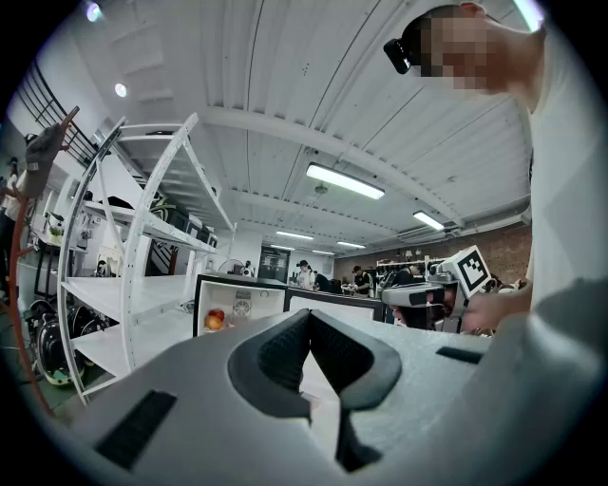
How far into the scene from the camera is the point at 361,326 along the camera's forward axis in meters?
0.074

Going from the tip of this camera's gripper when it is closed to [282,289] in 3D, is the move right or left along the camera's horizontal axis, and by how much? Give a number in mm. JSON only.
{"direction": "left", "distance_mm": 115}

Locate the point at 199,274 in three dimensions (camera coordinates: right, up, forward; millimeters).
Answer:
(-452, -149, 528)

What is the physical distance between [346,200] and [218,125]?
102.72 inches

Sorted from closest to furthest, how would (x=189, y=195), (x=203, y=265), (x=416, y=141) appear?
(x=189, y=195), (x=416, y=141), (x=203, y=265)

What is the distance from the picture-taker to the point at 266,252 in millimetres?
5084

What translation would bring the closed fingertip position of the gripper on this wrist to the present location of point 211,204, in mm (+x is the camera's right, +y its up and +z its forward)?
(-927, 404, 1129)

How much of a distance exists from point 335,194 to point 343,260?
3.163 metres

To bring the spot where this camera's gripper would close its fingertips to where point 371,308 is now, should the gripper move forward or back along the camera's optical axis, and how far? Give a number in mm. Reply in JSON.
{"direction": "forward", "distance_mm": 325}

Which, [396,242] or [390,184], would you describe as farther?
[396,242]

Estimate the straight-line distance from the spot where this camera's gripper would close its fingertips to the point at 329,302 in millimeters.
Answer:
450

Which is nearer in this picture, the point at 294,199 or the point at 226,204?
the point at 294,199

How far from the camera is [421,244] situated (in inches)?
145.49

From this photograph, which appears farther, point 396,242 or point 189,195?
point 396,242

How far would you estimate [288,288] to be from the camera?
62.1 centimetres

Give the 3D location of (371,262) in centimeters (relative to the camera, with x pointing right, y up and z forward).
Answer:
(227.2, -75.9, 459.1)

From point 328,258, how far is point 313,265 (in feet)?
2.035

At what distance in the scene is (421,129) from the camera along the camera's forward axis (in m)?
1.080

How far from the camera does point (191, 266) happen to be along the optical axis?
76.25 inches

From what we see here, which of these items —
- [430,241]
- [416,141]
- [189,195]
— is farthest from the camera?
[430,241]

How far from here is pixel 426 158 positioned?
1.429 metres

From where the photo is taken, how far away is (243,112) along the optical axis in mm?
1186

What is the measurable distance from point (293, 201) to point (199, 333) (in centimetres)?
312.1

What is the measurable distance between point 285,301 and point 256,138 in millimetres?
1980

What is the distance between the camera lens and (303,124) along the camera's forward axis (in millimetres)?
1380

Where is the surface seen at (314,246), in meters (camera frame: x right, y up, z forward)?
(0.340, -0.212, 4.955)

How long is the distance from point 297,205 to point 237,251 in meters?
3.384
